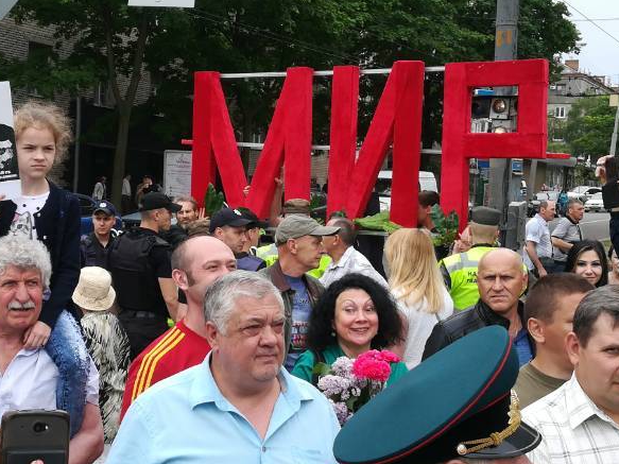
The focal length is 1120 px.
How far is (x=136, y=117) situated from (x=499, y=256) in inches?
1137

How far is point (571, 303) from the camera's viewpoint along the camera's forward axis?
458 centimetres

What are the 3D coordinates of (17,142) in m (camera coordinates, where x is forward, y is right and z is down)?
(5.29, -1.39, -0.43)

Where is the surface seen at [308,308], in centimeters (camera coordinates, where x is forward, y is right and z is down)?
(683, -1, 47)

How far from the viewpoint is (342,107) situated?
15853mm

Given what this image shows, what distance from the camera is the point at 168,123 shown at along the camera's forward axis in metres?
33.5

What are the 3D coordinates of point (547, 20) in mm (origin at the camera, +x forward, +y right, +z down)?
(41393, 8569, -7632)

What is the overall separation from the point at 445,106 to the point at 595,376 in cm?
1161

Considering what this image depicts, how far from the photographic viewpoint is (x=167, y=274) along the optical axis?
8.12 m

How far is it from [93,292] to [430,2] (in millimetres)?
29865

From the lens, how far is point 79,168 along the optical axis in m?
35.7

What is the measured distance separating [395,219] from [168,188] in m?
16.3

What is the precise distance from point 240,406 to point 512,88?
35.6 feet

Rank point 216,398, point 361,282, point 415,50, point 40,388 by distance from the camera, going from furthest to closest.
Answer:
point 415,50 > point 361,282 > point 40,388 > point 216,398

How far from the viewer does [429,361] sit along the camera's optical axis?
2.70m

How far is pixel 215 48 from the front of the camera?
31778 millimetres

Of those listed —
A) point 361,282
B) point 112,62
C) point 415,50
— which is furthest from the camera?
point 415,50

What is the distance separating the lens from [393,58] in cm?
3687

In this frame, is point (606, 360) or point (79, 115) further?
point (79, 115)

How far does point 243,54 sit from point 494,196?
1969 centimetres

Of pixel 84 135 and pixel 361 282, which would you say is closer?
pixel 361 282

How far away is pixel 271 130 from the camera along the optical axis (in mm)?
16433

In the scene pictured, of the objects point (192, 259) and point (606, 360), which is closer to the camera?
point (606, 360)
